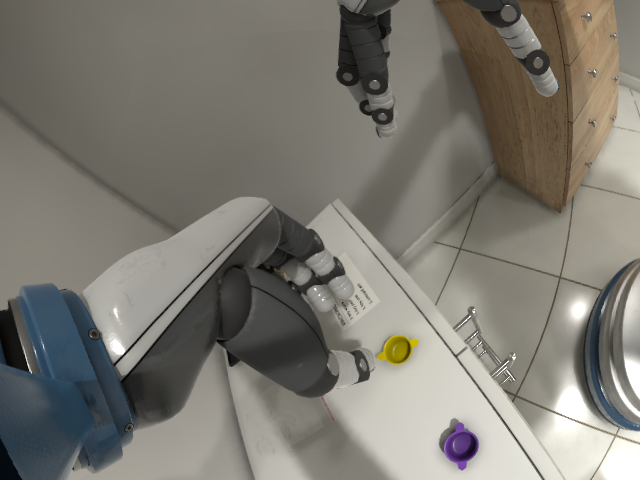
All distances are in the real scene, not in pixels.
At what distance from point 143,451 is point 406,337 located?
41.4 centimetres

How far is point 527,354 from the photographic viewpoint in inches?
28.72

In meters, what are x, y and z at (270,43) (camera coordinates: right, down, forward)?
(-0.127, -0.505, 0.548)

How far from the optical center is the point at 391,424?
27.7cm

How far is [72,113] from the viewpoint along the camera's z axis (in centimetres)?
42.7

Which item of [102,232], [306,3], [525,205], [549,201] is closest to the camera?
[102,232]

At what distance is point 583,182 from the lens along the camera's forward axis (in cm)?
81.3

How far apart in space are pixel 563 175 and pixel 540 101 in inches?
12.74

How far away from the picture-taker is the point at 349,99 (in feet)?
2.35

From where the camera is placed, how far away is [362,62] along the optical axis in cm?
17.2

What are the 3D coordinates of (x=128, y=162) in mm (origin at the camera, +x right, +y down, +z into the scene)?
(-523, -212, 577)

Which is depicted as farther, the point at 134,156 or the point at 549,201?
the point at 549,201

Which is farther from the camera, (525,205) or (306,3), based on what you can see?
(525,205)

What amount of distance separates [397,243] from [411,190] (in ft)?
0.86

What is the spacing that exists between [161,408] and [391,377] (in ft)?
1.04

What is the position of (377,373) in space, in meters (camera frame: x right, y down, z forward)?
(0.079, 0.183, 0.329)

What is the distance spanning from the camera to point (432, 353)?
0.977ft

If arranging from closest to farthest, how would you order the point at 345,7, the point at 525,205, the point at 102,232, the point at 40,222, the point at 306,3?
1. the point at 345,7
2. the point at 40,222
3. the point at 102,232
4. the point at 306,3
5. the point at 525,205

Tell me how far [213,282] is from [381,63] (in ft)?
0.63

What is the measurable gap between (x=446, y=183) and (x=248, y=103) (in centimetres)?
87.5

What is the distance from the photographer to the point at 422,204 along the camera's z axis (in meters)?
1.08

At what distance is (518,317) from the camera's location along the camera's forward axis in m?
0.82

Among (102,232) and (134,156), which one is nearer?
(102,232)
